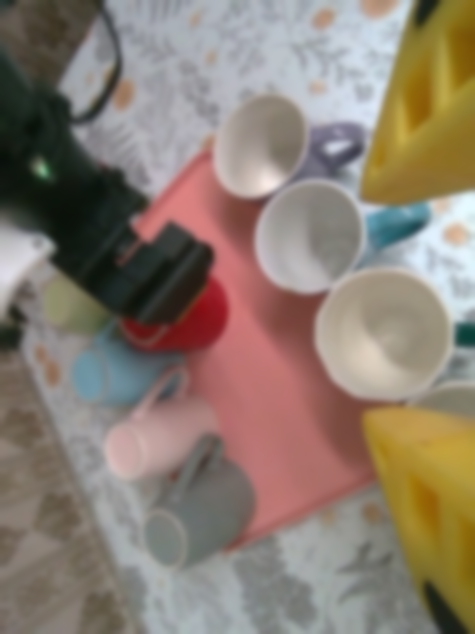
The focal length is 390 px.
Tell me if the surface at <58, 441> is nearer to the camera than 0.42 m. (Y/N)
N
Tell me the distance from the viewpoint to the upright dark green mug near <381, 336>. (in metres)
Roughly 0.343 m.
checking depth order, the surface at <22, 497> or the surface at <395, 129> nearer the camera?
The surface at <395, 129> is in front.
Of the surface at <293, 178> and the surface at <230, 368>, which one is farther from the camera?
The surface at <230, 368>, it's more distant.
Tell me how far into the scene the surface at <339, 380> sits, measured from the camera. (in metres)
It's about 0.250 m away.
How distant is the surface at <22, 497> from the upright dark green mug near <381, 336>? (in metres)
Straight line: 0.508 m.
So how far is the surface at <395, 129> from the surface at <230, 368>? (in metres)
Close to 0.362 m.
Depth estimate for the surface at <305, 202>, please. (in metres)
That's 0.298 m.
